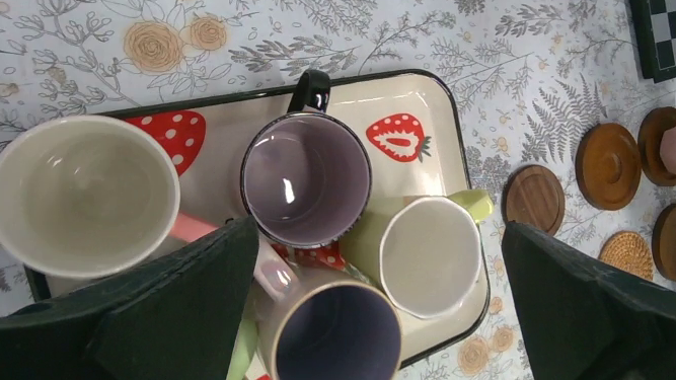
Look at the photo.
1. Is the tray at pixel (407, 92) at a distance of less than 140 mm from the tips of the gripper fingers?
no
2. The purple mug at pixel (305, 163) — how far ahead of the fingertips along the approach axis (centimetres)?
16.3 cm
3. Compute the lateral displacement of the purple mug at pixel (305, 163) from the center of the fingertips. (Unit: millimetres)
67 mm left
